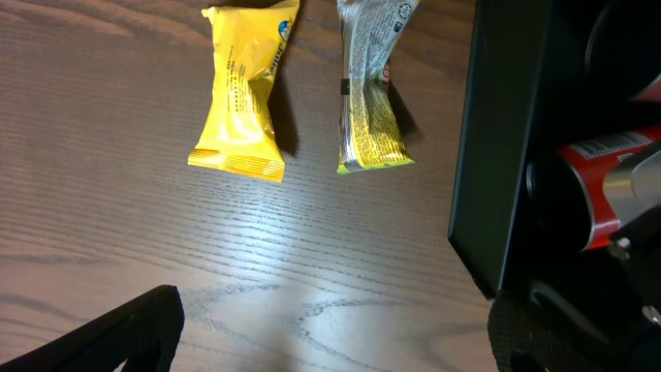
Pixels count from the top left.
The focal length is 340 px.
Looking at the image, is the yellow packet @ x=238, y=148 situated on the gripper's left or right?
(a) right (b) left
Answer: b
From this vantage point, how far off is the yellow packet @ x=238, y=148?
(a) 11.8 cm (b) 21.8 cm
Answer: b
